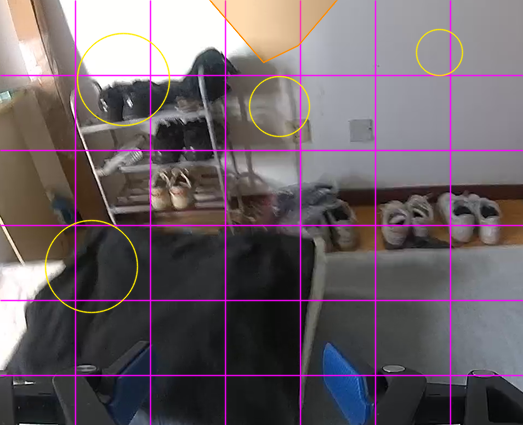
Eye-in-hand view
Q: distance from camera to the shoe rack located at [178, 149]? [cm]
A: 122.2 cm
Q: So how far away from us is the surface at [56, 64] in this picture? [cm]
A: 120.9 cm
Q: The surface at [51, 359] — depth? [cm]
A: 32.0 cm
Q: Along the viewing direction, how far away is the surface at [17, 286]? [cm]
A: 54.3 cm
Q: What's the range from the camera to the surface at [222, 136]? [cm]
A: 124.5 cm
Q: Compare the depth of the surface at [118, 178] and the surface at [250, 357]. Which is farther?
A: the surface at [118, 178]
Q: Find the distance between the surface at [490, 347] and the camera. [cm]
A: 38.5 cm
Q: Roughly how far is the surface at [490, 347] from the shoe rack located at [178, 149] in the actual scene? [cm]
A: 103.1 cm
